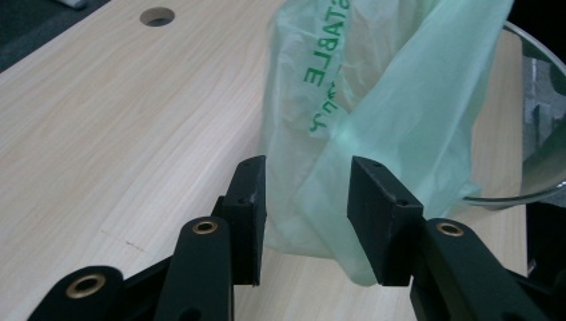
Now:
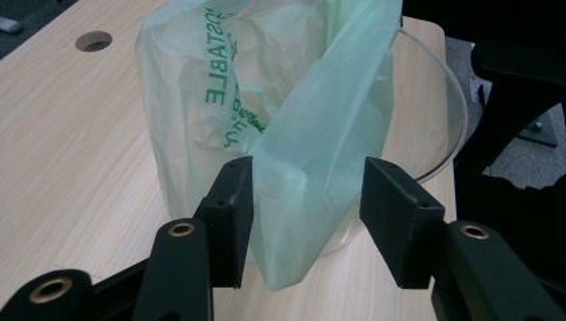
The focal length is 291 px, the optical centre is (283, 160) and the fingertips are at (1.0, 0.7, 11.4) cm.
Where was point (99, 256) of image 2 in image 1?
[144, 228]
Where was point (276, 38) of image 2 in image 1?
[364, 14]
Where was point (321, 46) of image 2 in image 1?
[410, 26]
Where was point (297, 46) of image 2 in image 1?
[386, 24]
